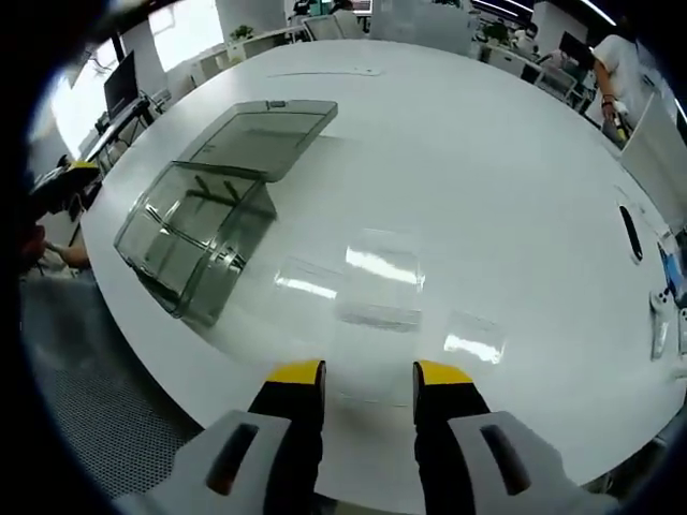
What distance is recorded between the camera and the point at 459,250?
167 mm

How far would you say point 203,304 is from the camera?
12.4 centimetres

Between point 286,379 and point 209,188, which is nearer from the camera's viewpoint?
point 286,379

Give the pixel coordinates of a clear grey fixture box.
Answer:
(193, 243)

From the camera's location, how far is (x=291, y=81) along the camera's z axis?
353 millimetres

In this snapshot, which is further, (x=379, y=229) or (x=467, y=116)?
(x=467, y=116)

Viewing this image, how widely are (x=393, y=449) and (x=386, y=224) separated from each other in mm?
165

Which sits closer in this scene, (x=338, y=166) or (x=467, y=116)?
(x=338, y=166)

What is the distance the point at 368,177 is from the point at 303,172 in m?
0.07

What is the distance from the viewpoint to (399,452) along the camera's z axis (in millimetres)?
105

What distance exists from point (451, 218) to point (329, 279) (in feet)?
0.37

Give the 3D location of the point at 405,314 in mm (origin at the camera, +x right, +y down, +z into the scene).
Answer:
(29, 36, 147)

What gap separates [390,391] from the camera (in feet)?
0.41

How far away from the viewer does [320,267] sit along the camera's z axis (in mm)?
163

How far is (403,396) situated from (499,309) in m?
0.10

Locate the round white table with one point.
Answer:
[484, 171]

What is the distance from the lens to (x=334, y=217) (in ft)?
0.60

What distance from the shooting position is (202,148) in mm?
194

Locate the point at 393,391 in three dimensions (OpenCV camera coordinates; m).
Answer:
(0.020, 0.082, 0.125)
